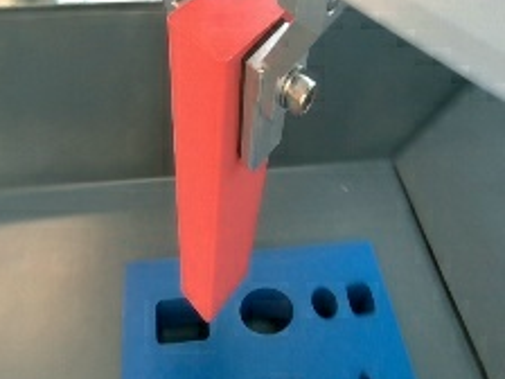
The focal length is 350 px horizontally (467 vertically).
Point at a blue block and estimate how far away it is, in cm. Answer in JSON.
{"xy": [294, 353], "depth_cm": 27.8}
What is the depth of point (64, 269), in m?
0.356
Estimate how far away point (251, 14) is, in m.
0.115
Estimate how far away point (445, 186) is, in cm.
38.3
